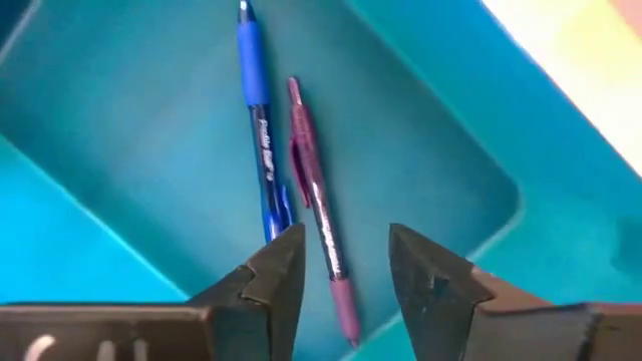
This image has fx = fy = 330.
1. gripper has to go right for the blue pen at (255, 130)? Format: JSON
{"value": false}
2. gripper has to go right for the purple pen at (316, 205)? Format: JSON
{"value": false}
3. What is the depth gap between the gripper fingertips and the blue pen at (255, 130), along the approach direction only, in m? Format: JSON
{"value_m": 0.054}
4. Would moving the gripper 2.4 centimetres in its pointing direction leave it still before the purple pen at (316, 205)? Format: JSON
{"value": true}
